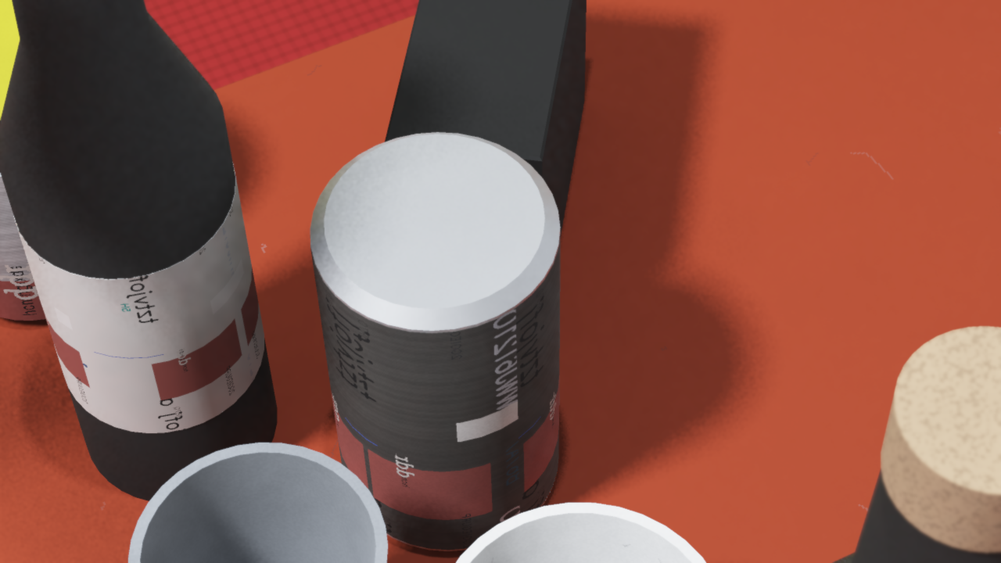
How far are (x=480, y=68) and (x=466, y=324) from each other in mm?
116

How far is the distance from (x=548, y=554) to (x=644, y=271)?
163 mm

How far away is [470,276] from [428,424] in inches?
2.06

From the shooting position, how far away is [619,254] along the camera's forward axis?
727mm

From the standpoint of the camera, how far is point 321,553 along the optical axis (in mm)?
604

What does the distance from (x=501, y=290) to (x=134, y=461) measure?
0.489 ft

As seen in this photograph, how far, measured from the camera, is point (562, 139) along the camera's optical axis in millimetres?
696

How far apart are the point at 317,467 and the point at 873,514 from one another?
244 millimetres

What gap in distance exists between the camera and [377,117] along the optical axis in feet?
2.505

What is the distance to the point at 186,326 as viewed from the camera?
60.6cm

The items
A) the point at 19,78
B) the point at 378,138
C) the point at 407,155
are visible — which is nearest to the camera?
the point at 19,78

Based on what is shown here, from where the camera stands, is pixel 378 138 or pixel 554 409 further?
pixel 378 138

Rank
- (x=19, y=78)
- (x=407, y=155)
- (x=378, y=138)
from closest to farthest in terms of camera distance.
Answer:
(x=19, y=78)
(x=407, y=155)
(x=378, y=138)

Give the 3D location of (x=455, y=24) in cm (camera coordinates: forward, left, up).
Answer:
(66.7, 1.4, 7.7)

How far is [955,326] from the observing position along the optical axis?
0.708m

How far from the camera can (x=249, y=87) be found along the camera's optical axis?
0.773 metres

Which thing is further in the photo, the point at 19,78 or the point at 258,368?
the point at 258,368

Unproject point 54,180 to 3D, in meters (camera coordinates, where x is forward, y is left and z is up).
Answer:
(0.557, 0.112, 0.025)

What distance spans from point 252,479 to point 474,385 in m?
0.063

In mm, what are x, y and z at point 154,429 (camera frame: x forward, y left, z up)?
(640, 100, -43)

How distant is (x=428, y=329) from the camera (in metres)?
0.566

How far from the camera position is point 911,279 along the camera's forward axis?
0.719 m
